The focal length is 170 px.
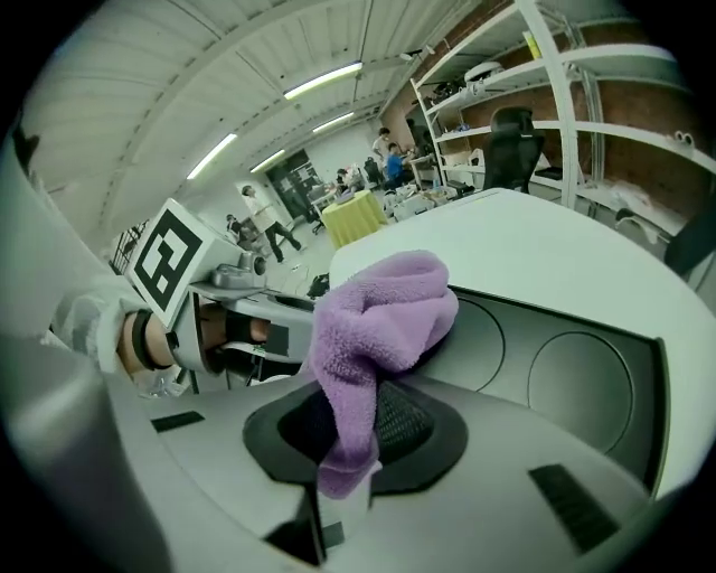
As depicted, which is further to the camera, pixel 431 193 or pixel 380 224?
pixel 431 193

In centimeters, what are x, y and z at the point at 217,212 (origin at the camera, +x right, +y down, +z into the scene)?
(-425.8, -215.8, 392.0)

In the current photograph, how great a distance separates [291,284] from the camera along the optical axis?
2.482 meters

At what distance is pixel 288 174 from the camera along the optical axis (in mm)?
4710

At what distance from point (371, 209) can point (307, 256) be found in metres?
1.820

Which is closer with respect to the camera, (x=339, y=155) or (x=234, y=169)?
(x=234, y=169)

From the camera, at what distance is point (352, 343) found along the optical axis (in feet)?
0.234

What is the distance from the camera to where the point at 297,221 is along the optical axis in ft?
18.920

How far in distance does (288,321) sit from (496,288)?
268 mm

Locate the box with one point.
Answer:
(559, 368)

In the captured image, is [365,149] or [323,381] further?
[365,149]

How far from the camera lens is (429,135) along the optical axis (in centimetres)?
252.5

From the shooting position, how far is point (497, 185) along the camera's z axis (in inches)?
32.02

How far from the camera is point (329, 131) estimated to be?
13.925ft

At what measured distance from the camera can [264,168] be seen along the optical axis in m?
4.543

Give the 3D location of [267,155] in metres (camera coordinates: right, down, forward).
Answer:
(-2.774, -3.889, 3.959)

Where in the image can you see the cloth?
(375, 318)

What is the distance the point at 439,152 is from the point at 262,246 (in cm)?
491.6

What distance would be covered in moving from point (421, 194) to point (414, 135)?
2.277 m
